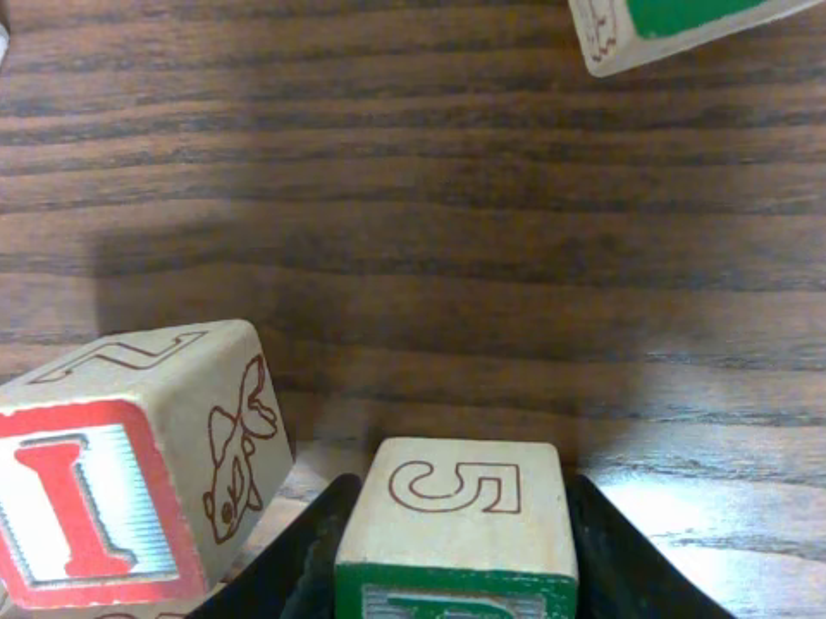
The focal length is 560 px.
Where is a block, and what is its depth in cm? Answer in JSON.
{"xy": [456, 547], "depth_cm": 7.1}
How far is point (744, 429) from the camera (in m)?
0.090
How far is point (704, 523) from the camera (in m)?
0.096
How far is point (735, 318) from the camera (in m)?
0.085
